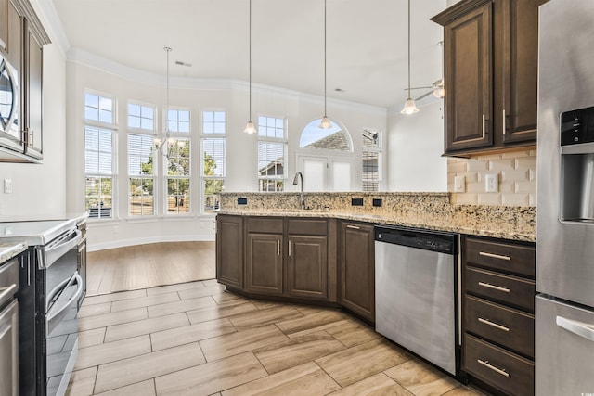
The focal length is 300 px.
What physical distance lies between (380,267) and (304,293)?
35.8 inches

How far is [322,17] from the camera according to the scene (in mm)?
4293

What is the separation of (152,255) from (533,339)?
5.19 m

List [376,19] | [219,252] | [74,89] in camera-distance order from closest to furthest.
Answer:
[219,252]
[376,19]
[74,89]

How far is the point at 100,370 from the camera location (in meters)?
1.91

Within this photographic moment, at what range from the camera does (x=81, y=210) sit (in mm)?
5410

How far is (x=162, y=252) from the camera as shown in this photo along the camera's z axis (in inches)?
213

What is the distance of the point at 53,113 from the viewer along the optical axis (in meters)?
4.54

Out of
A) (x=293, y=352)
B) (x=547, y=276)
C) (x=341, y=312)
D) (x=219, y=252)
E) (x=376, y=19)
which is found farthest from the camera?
(x=376, y=19)

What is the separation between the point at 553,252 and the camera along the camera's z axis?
126 centimetres

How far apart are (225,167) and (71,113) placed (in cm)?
285

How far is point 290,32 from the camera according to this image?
186 inches

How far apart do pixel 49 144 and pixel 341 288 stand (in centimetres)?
447

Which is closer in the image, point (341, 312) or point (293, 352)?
point (293, 352)

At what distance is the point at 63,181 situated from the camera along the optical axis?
199 inches

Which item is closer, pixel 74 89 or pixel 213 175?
pixel 74 89

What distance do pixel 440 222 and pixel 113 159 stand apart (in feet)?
19.8

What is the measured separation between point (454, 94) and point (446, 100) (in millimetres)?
75

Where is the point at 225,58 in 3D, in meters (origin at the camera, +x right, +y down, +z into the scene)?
(-1.33, -2.57, 5.62)

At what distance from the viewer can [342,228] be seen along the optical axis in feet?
8.96

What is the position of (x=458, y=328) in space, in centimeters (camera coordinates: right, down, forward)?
(96, 77, 180)

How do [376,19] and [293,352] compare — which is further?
[376,19]

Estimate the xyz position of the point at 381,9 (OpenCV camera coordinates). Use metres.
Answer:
(1.16, -2.57, 4.14)
